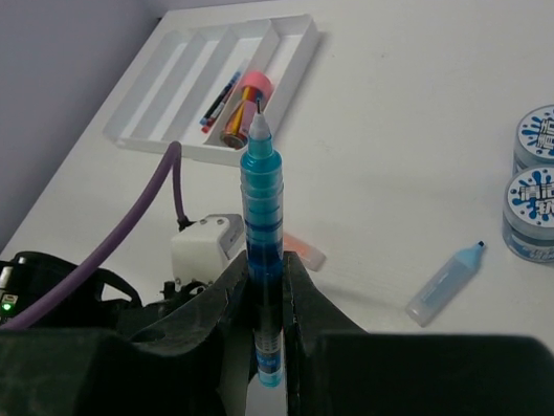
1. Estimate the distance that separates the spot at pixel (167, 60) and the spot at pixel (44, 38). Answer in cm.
23.1 centimetres
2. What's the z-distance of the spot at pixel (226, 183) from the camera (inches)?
23.5 inches
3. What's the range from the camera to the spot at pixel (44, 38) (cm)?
78.9 centimetres
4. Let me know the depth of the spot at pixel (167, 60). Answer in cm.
82.5 centimetres
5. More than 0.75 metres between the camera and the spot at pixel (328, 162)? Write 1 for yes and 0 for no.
0
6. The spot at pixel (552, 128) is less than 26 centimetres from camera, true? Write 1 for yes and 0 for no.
0
